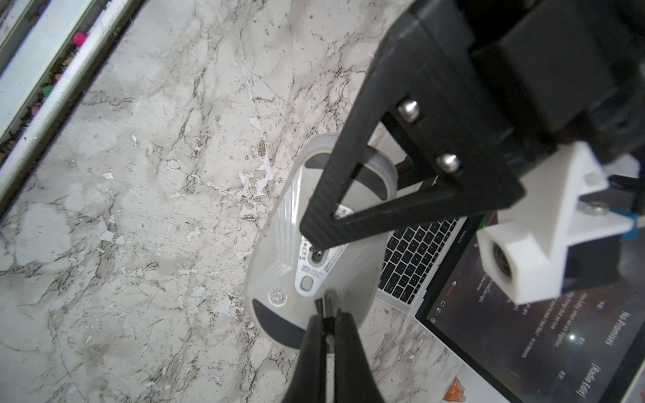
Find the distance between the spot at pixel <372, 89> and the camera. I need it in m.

0.072

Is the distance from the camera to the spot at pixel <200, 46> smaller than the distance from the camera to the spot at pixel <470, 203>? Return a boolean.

false

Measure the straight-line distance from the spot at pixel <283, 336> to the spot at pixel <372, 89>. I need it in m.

0.111

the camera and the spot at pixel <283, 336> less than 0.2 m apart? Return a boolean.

true

